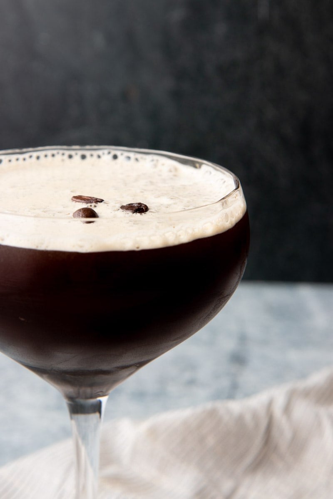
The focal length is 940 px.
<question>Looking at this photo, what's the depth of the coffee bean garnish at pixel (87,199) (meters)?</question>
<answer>0.327</answer>
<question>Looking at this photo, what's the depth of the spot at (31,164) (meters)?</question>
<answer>0.390</answer>
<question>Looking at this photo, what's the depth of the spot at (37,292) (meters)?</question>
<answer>0.295</answer>
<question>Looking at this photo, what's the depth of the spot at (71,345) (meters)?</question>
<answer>0.307</answer>
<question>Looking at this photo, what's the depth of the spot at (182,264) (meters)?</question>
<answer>0.306</answer>
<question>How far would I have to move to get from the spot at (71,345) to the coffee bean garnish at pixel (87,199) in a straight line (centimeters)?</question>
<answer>5.3</answer>
